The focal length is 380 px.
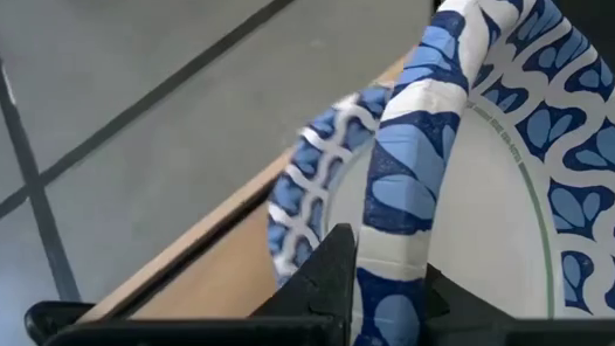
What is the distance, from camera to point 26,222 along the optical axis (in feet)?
5.273

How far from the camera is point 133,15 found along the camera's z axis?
1.919 m

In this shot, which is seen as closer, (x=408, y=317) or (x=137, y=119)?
(x=408, y=317)

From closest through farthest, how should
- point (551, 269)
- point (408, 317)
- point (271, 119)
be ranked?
point (408, 317) → point (551, 269) → point (271, 119)

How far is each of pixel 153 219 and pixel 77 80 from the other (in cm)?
92.4

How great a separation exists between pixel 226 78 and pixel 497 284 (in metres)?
1.549

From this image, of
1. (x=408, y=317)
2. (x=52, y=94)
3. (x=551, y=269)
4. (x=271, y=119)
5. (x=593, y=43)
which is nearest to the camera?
(x=408, y=317)

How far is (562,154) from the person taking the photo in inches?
6.45

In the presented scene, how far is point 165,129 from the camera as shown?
157.8 centimetres

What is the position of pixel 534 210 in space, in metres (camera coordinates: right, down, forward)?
(0.104, 0.017, 0.168)

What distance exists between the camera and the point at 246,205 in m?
0.330

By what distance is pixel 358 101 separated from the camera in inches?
9.55

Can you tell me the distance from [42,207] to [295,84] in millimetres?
1173

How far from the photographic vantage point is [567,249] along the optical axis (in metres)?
0.166

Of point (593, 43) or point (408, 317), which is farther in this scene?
point (593, 43)

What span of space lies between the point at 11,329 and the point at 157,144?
85.5 cm

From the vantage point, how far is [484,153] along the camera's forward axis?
0.162m

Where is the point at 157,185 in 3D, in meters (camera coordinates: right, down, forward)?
(-0.580, 0.047, 1.484)

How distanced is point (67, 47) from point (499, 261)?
2343 millimetres

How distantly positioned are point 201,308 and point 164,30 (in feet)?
5.933

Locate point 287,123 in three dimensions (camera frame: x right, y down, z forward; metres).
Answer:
(-0.075, -0.185, 1.418)

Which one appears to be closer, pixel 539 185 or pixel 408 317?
pixel 408 317

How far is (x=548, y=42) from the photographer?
14.0cm
